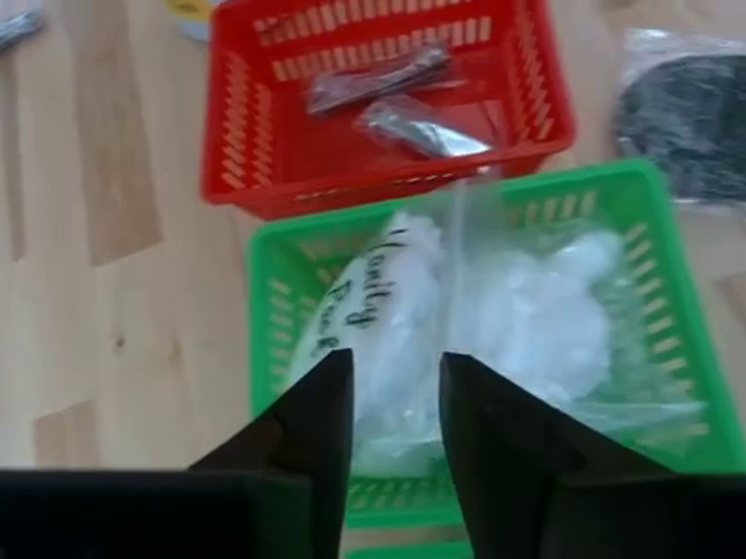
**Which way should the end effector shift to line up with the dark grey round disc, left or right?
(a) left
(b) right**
b

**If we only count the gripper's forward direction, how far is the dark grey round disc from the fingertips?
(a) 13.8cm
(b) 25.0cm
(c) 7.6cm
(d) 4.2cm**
a

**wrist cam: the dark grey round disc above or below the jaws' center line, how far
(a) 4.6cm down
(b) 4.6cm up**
b

